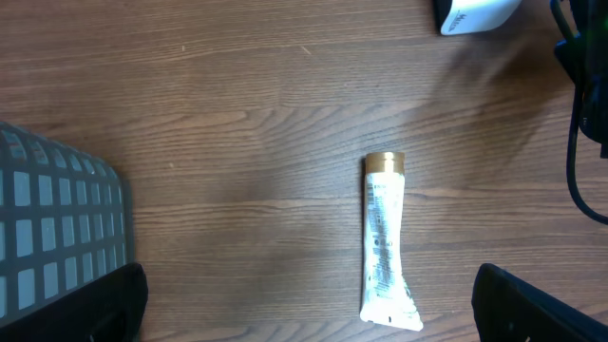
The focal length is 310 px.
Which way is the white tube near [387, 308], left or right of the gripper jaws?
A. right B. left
A

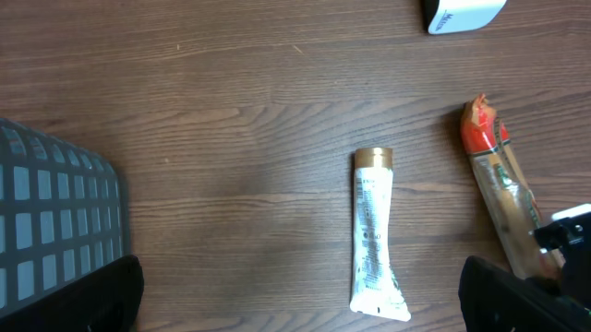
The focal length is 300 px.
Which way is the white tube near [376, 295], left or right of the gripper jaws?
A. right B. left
A

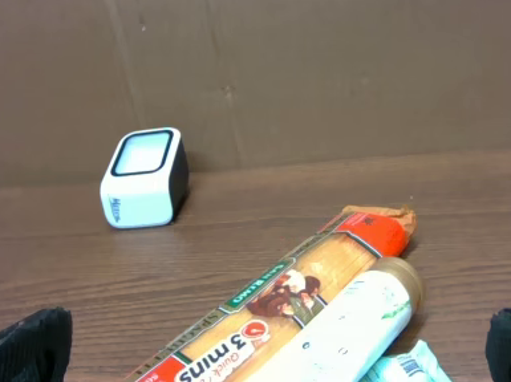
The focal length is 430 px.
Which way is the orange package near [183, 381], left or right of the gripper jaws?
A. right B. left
B

